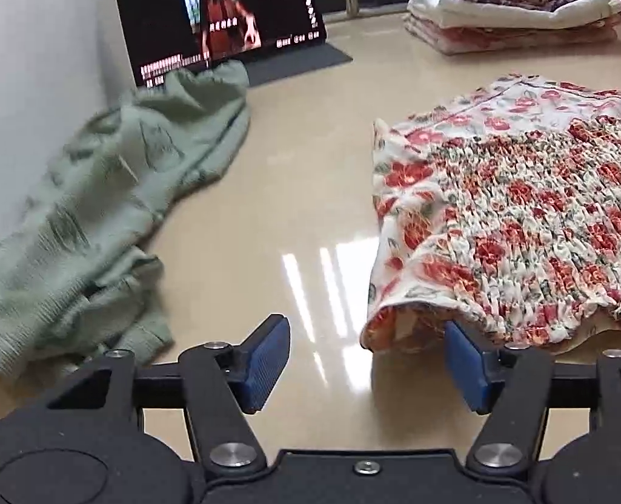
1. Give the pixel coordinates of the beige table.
(271, 192)
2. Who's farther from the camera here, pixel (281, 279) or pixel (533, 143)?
pixel (533, 143)
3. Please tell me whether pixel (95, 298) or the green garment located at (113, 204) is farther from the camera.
green garment located at (113, 204)
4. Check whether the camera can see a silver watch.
no
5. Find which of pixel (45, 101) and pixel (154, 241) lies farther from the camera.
pixel (45, 101)
